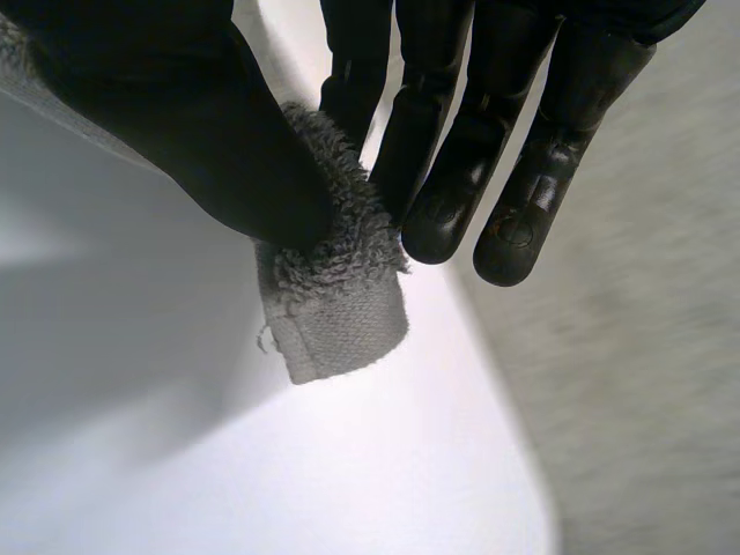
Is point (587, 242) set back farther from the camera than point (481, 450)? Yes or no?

yes

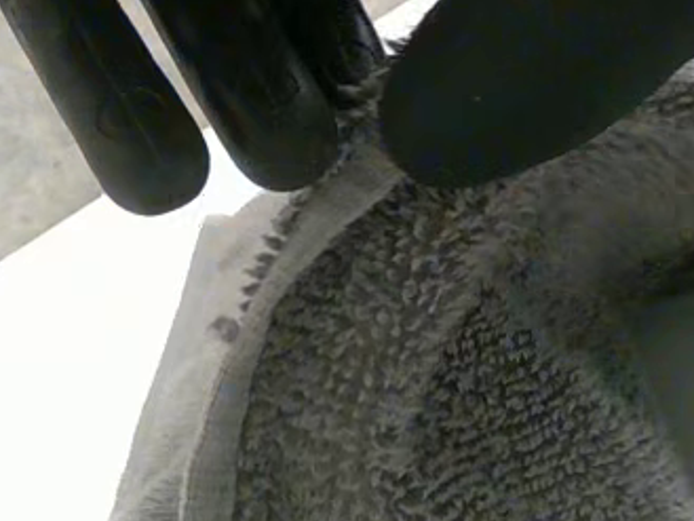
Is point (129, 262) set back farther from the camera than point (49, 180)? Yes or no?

no

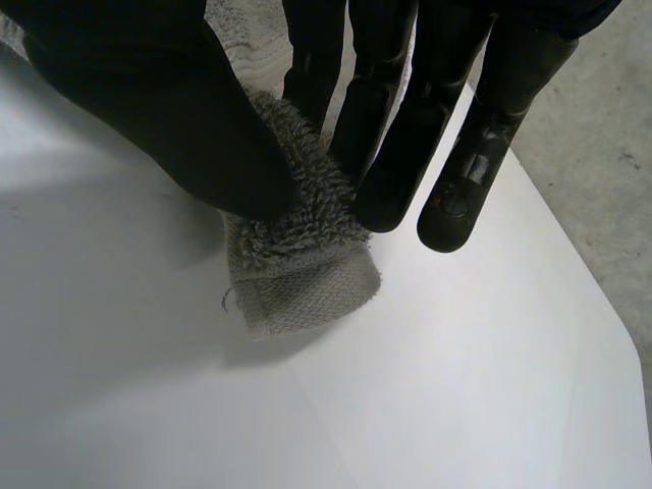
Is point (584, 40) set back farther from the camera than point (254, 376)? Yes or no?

yes

